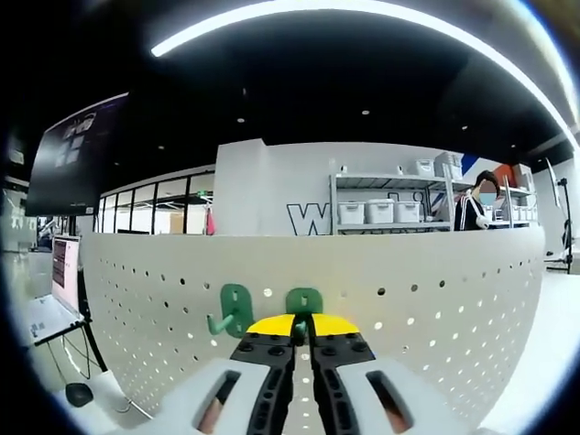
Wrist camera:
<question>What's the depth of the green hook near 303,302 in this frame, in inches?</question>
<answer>4.5 inches.</answer>
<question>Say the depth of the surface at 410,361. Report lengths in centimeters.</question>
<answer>9.7 centimeters.</answer>
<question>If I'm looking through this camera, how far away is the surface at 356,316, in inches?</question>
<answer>4.2 inches.</answer>
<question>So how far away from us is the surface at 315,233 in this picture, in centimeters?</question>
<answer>256.7 centimeters.</answer>
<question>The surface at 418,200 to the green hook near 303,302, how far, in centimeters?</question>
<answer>294.3 centimeters.</answer>
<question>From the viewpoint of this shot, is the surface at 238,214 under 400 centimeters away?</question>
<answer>Yes.</answer>
